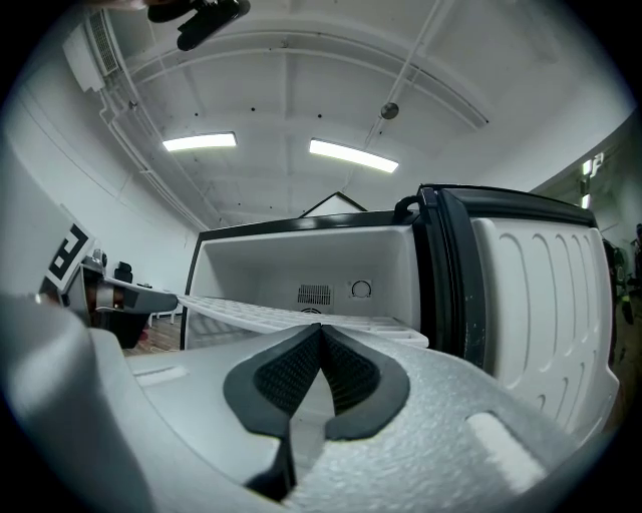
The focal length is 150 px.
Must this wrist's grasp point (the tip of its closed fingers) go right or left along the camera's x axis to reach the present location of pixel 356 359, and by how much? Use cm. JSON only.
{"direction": "right", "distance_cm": 2.6}

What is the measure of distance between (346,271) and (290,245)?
179mm

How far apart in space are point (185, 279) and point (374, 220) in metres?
5.000

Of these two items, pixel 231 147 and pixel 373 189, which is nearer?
pixel 231 147

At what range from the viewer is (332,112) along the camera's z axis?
1.772m

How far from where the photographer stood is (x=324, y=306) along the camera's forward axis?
0.360 metres

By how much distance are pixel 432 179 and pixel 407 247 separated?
3.215 metres

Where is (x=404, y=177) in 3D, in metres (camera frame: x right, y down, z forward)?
(1.710, -1.491, 2.696)

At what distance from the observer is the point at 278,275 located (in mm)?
415

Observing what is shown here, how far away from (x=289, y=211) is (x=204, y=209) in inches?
95.30

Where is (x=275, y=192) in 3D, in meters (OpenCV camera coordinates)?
(-1.164, -1.479, 3.648)

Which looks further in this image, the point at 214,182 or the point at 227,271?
the point at 214,182

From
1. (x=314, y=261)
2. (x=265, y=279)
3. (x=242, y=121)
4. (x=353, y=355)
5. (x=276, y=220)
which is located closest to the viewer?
(x=353, y=355)

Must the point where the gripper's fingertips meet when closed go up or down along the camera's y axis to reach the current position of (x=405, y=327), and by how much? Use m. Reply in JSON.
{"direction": "down", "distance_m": 0.027}

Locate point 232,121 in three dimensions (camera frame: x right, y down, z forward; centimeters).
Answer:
(-146.4, -213.2, 183.2)

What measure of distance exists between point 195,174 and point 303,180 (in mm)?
2724

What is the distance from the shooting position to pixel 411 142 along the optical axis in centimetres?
198.7

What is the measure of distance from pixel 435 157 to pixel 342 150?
6.474ft

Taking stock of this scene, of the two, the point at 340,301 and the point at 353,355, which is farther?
the point at 340,301

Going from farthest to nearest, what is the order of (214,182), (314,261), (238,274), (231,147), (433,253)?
1. (214,182)
2. (231,147)
3. (238,274)
4. (314,261)
5. (433,253)

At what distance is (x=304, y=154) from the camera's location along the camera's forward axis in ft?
8.456

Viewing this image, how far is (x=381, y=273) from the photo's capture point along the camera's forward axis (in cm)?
30.4

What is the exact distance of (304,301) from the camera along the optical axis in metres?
0.379

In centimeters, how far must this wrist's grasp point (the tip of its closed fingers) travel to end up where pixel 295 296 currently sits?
29.7

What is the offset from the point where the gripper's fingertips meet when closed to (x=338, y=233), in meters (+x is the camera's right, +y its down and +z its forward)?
(0.029, -0.074, 0.082)

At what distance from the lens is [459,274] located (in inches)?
3.52

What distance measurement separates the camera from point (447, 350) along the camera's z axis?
0.268 ft
